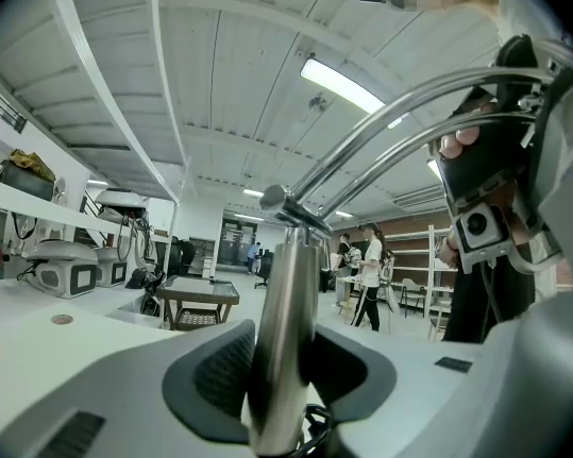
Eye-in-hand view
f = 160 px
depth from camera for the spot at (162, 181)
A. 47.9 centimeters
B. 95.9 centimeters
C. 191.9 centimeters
B. 95.9 centimeters
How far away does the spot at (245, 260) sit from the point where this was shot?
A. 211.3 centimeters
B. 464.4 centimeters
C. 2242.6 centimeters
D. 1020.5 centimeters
B. 464.4 centimeters
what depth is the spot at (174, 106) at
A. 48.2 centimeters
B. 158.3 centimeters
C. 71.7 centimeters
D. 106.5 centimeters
B. 158.3 centimeters
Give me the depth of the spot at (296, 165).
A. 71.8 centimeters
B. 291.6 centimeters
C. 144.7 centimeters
B. 291.6 centimeters
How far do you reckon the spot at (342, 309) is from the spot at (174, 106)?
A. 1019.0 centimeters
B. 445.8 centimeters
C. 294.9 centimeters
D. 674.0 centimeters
B. 445.8 centimeters
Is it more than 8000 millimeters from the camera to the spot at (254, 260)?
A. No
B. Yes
A. No
